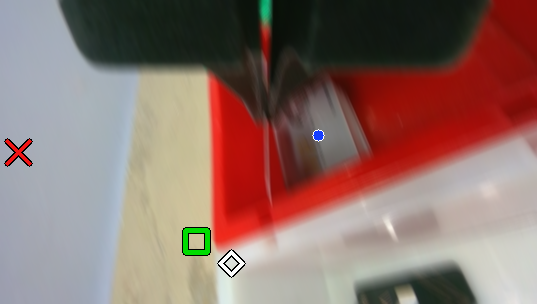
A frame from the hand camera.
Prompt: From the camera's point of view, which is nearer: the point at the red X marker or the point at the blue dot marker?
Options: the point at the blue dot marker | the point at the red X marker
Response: the point at the blue dot marker

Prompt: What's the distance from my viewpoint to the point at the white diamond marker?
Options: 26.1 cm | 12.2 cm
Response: 12.2 cm

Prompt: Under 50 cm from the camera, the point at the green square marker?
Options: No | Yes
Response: Yes

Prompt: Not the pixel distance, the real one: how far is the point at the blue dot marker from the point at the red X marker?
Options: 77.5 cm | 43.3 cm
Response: 43.3 cm

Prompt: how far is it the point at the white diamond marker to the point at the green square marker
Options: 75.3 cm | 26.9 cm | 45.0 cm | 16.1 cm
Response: 16.1 cm

